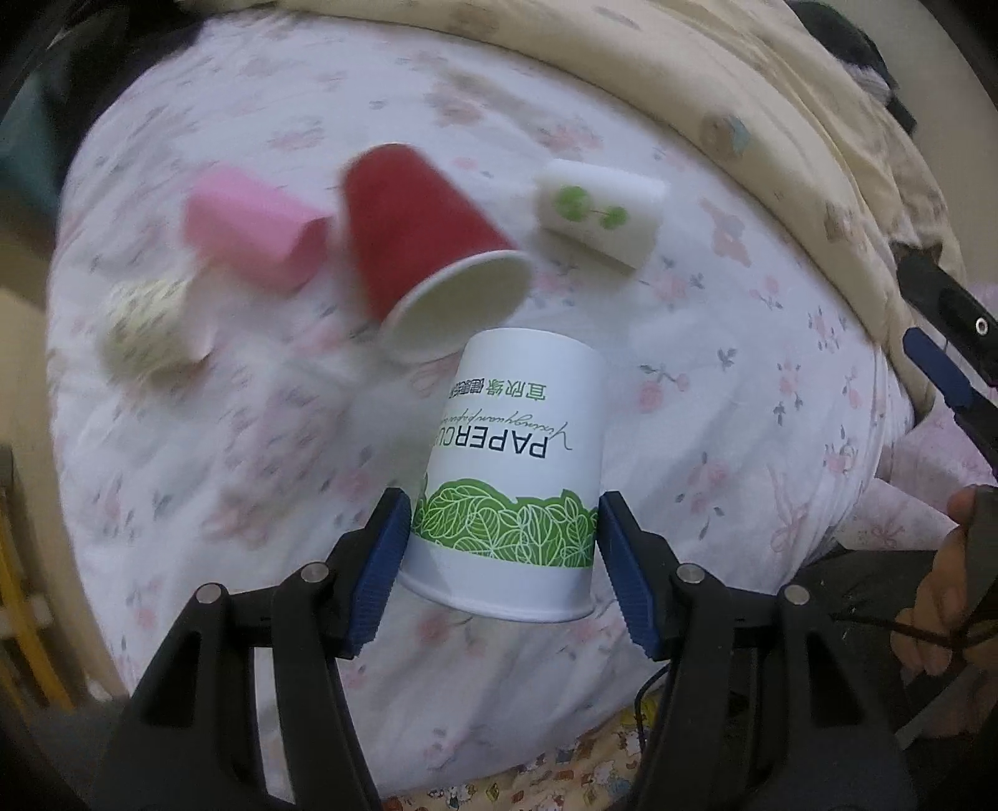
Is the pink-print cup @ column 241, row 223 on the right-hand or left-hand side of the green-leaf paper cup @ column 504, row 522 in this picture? left
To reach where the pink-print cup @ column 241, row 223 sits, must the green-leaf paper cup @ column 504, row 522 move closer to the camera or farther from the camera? farther
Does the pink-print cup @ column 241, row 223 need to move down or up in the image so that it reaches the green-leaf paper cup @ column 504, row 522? down
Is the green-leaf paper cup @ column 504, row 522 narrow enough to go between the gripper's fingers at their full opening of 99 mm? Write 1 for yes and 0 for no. 1
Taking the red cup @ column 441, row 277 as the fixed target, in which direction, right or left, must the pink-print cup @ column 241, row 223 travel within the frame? right
